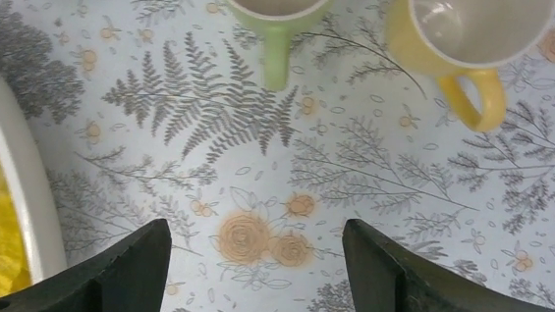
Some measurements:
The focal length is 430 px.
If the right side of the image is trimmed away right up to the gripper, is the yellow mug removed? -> Yes.
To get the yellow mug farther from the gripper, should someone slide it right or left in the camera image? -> Right.
